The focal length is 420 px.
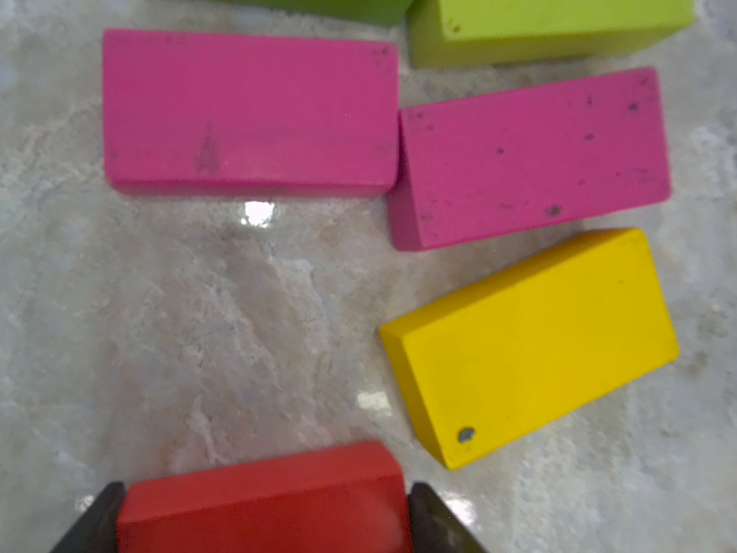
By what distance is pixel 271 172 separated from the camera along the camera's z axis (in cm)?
8.2

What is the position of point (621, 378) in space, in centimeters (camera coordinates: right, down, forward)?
(5.4, 2.1, 11.2)

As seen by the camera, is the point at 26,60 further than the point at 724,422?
No

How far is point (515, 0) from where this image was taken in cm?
9.7

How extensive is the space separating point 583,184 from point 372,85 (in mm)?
51

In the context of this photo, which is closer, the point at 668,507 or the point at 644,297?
the point at 644,297

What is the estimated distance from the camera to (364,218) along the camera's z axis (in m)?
0.10

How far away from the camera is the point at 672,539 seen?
13.7 centimetres

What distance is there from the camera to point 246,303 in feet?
0.32

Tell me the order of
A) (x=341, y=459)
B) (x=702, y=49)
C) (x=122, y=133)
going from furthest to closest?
1. (x=702, y=49)
2. (x=341, y=459)
3. (x=122, y=133)

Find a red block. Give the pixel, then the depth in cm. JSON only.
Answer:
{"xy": [265, 535], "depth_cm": 8.5}

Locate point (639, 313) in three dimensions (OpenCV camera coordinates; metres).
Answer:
(0.058, 0.007, 0.112)

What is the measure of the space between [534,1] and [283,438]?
107 mm

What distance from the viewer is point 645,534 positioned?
0.440 feet

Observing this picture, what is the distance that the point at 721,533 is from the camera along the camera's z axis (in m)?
0.14

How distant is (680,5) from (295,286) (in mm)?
103

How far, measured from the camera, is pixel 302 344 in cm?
10.1

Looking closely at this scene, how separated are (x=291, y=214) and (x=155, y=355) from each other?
1.75 inches
